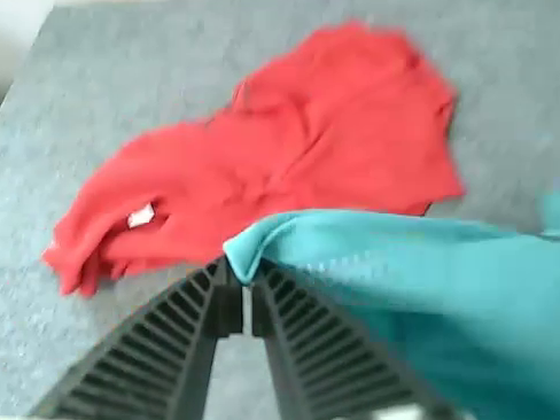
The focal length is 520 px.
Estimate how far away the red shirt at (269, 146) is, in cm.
37.5
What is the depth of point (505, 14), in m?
0.404
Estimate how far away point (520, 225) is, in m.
0.328
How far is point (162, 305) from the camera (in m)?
0.108
